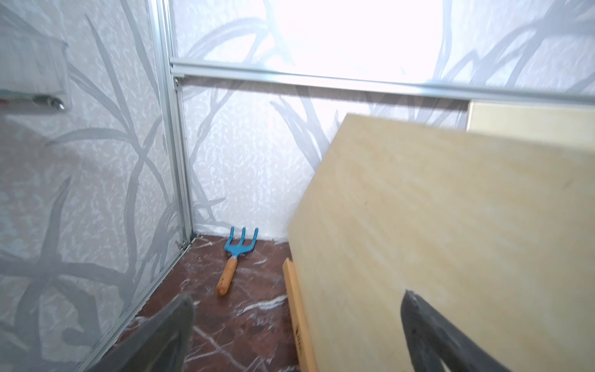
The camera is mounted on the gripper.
Estimate the left/right move needed to align the gripper with the board at pixel (453, 216). [centimetres] Tell me briefly.
=> 13.7 cm right, more or less.
Please report the distance between the lens and the board at pixel (453, 216). [centimetres] Answer in a sentence.
=> The board at pixel (453, 216) sits about 18.1 cm away.
